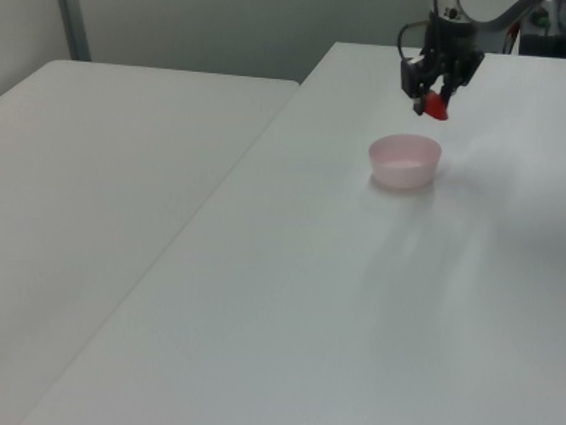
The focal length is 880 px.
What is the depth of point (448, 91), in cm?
138.2
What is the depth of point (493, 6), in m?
1.087
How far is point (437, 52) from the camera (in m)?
1.303
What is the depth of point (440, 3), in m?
1.237
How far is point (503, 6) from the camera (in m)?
1.083
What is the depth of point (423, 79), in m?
1.347
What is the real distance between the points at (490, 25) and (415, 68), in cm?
20.4
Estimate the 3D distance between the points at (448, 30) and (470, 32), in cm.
3.3
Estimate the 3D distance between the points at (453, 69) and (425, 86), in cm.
4.8
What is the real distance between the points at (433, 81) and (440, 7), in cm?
12.5
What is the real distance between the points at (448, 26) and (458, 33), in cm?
1.8
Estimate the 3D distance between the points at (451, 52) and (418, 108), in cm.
12.1
